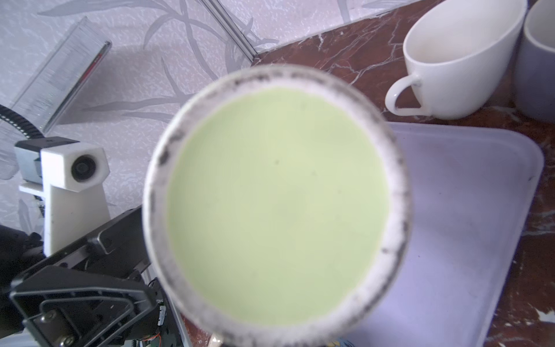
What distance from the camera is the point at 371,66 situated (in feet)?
1.180

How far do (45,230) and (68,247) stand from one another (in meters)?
0.019

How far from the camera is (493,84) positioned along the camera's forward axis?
0.192 metres

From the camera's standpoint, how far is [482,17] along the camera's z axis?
0.192 m

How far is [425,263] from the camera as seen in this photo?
205 millimetres

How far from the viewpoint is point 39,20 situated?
0.439 metres

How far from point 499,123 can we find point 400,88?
11.9 cm

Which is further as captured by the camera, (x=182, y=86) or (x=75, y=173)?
(x=182, y=86)

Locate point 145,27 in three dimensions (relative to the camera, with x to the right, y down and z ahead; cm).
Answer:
(-35.6, -39.5, 55.9)

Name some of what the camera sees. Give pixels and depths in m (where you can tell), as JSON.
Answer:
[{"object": "white mug", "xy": [456, 54]}, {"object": "green mug", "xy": [276, 204]}, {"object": "tray", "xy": [465, 210], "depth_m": 0.201}]

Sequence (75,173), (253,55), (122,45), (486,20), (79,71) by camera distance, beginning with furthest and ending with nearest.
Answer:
(253,55)
(122,45)
(79,71)
(486,20)
(75,173)

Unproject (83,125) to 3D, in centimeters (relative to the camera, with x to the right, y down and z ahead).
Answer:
(-50.3, -12.6, 52.9)

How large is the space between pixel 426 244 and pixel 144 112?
2.393 ft

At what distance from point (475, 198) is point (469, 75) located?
4.46 inches

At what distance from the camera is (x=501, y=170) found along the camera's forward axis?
197 mm

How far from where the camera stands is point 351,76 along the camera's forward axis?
378 mm

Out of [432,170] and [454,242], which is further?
[432,170]

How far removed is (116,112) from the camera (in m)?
0.566
